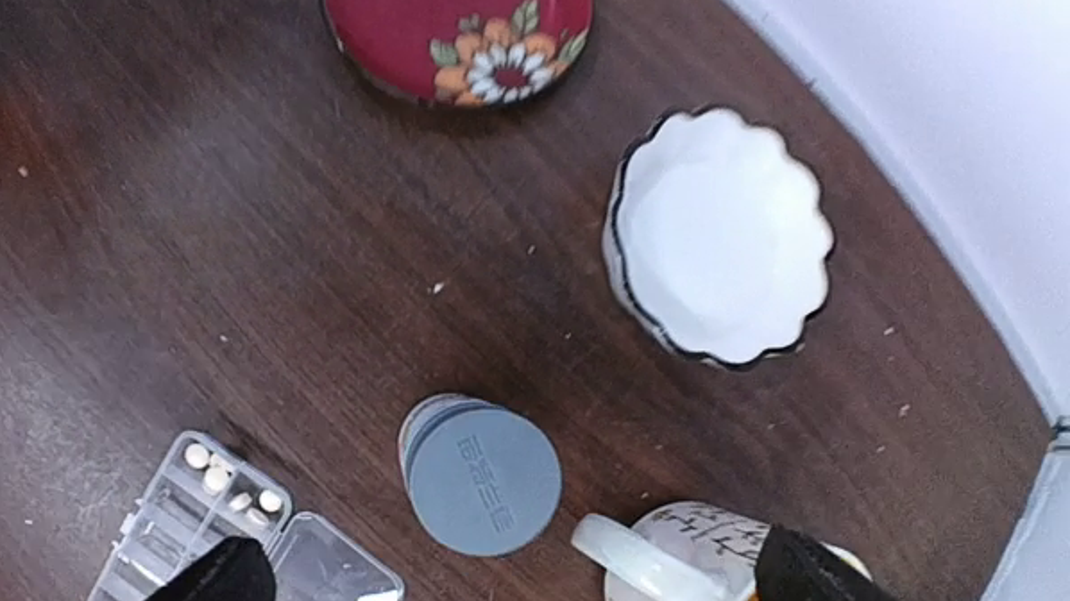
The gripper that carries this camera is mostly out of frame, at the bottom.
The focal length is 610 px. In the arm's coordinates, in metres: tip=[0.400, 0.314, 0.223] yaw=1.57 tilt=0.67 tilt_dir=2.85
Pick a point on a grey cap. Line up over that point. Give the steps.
Grey cap: pixel (484, 480)
Where the gripper would land: (446, 489)
Gap right in the image ≈ 0.013 m
Gap up in the image ≈ 0.002 m
Image right, in the arm's axes = (cos(yaw), sin(yaw)) = (cos(1.57), sin(1.57)) = (0.001, 1.000)
Image up, in the arm's axes = (-sin(yaw), cos(yaw)) = (-1.000, 0.001)
Move = gap right × image right + gap up × image up = 0.013 × (0.001, 1.000) + 0.002 × (-1.000, 0.001) = (-0.002, 0.013) m
New position = tip + move = (0.400, 0.314) + (-0.002, 0.013) = (0.398, 0.327) m
Length of the move = √((-0.002)² + 0.013²) = 0.013 m
Lined up to begin with (within 0.02 m)? 0.013 < 0.02, so yes
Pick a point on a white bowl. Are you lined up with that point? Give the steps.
White bowl: pixel (718, 231)
Where the gripper would land: (446, 489)
Gap right in the image ≈ 0.167 m
Gap up in the image ≈ 0.119 m
Image right, in the arm's axes = (cos(yaw), sin(yaw)) = (cos(1.57), sin(1.57)) = (0.001, 1.000)
Image up, in the arm's axes = (-sin(yaw), cos(yaw)) = (-1.000, 0.001)
Move = gap right × image right + gap up × image up = 0.167 × (0.001, 1.000) + 0.119 × (-1.000, 0.001) = (-0.119, 0.167) m
New position = tip + move = (0.400, 0.314) + (-0.119, 0.167) = (0.281, 0.481) m
Length of the move = √((-0.119)² + 0.167²) = 0.205 m
Lined up (within 0.02 m)? 0.205 ≥ 0.02, so no
